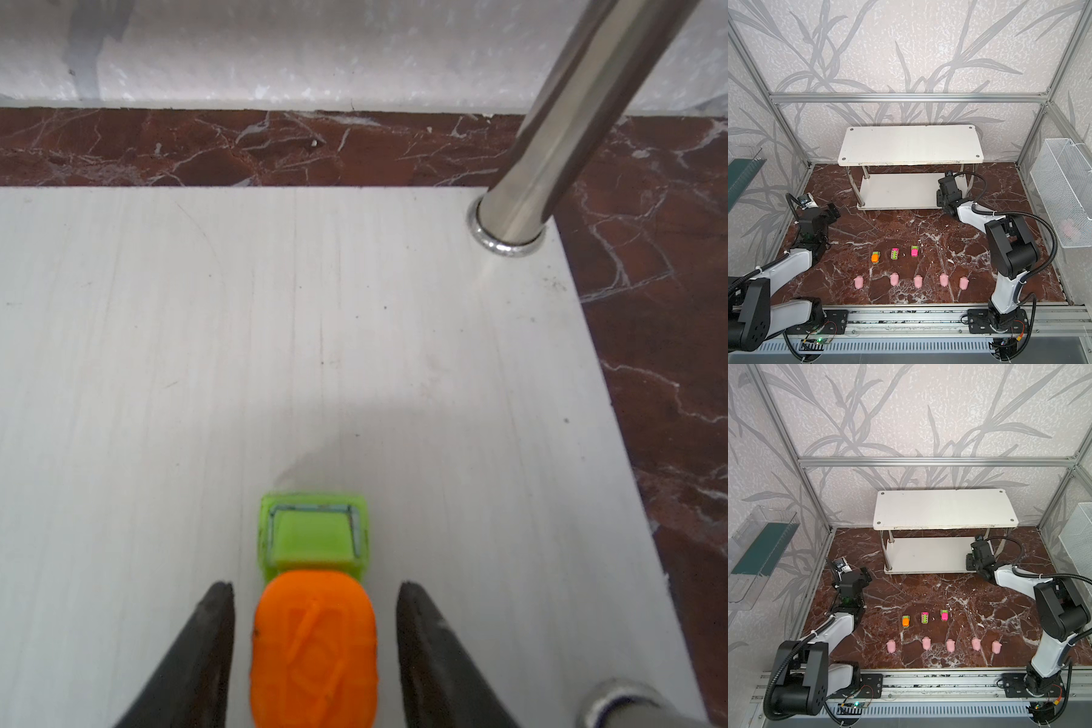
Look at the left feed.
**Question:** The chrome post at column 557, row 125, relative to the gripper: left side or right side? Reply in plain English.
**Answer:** With respect to the fingers, the chrome post at column 557, row 125 is located on the right.

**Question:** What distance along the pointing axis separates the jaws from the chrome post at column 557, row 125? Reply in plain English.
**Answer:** The gripper's remaining advance to be level with the chrome post at column 557, row 125 is 7.8 centimeters.

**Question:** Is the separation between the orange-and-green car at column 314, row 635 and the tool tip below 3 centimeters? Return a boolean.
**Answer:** True

